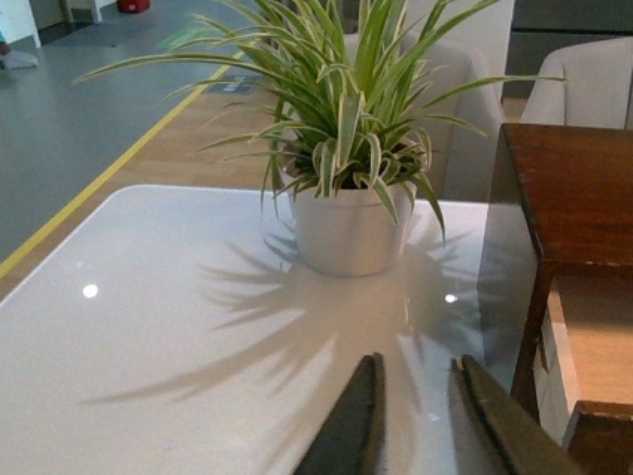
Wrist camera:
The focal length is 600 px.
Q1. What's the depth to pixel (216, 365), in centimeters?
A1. 62 cm

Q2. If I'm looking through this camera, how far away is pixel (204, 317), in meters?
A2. 0.69 m

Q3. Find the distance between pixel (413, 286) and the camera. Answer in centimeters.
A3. 73 cm

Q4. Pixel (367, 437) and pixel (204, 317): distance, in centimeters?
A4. 63 cm

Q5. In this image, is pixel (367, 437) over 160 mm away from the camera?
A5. no

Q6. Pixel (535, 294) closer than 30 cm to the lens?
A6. no

